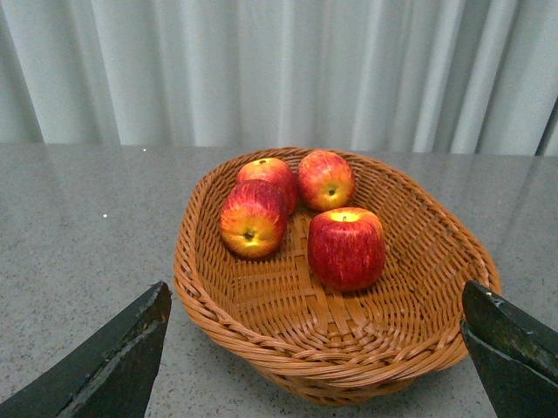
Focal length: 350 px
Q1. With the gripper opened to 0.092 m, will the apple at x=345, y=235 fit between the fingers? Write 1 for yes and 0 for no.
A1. 1

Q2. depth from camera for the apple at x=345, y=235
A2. 269 mm

